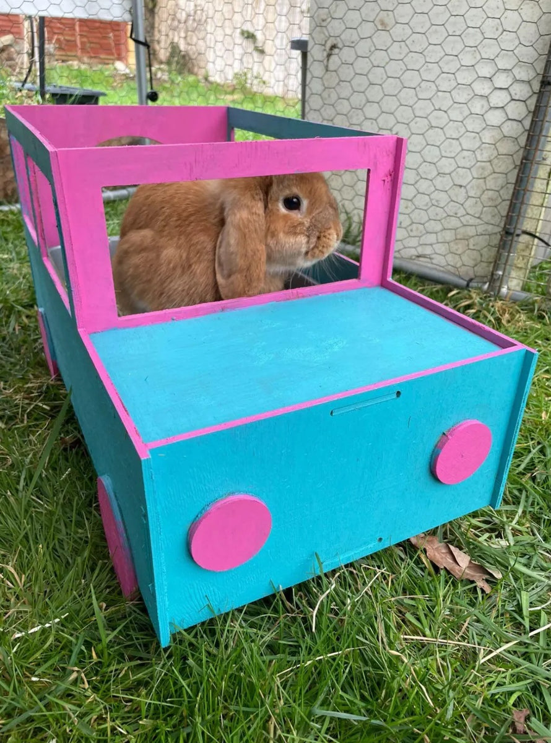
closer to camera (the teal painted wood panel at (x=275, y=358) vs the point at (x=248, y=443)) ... The point at (x=248, y=443).
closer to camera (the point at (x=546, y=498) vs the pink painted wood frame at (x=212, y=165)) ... The pink painted wood frame at (x=212, y=165).
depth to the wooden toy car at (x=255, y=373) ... 86.0 centimeters.
